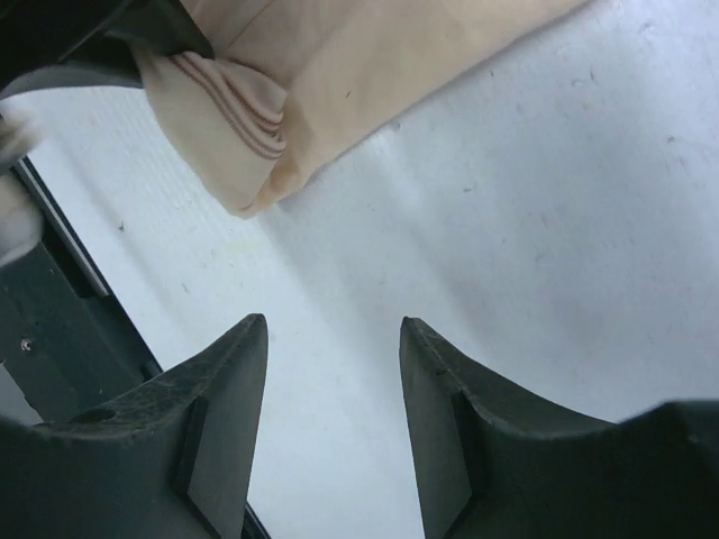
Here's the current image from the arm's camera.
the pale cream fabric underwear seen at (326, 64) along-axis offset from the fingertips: 0.098 m
